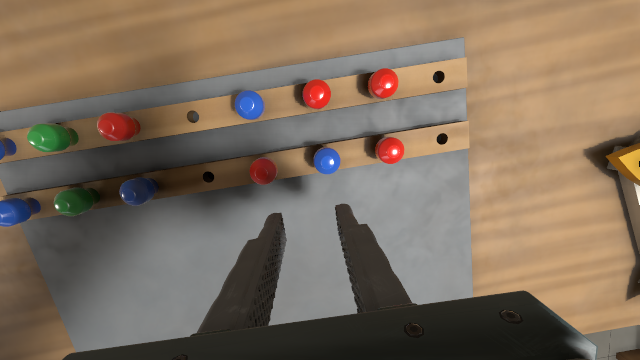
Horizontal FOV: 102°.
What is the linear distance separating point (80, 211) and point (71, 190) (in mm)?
21

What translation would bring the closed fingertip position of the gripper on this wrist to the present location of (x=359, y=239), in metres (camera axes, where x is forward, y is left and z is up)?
(-0.067, -0.028, 0.002)

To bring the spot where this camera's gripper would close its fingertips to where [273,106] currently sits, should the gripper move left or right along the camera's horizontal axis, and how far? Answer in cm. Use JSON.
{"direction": "left", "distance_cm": 3.7}

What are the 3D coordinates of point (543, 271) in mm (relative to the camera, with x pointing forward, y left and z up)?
(330, -282, -115)

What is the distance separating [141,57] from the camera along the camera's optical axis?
26.0cm

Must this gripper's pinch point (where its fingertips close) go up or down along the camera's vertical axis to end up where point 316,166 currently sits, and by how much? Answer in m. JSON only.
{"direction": "up", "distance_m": 0.046}

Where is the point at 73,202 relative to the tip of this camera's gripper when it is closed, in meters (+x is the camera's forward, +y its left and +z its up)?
(0.030, 0.214, 0.013)

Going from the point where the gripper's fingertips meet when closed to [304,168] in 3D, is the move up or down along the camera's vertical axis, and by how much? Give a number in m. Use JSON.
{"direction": "up", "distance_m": 0.045}

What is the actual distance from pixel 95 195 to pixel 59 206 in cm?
3.0

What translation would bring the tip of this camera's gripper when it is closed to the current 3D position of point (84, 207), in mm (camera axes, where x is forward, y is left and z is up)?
(38, 211, 8)

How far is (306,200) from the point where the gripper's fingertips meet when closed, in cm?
8.4

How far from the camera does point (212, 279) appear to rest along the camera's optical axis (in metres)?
0.304

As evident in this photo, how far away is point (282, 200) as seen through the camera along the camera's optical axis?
0.287m

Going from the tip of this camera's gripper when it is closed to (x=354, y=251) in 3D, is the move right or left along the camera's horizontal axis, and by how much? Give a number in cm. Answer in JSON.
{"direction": "right", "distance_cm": 2.4}

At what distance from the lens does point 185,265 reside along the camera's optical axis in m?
0.299

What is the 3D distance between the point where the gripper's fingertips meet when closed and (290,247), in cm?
10.7

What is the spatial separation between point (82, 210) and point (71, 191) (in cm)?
1.9

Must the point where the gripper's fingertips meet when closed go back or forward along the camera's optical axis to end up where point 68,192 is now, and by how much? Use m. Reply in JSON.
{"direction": "forward", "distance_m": 0.031}

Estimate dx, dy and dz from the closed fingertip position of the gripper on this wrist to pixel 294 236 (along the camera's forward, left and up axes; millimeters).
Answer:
(92, 22, -31)

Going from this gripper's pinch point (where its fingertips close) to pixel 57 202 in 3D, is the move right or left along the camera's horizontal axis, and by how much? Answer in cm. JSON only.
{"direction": "left", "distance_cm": 22.5}
